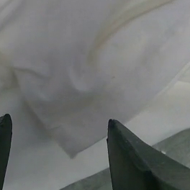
The spot at (x=31, y=178) appears at a camera distance of 194 mm.
The distance of the folded sleeve at (x=129, y=39) from the spot at (x=58, y=55) is about 49 mm.
The camera depth at the folded sleeve at (x=129, y=39) is 186 mm.
The camera sees the spot at (x=40, y=37) at a depth of 165 mm.
Straight-line distance, the spot at (x=44, y=55) to the spot at (x=63, y=16): 26 mm.
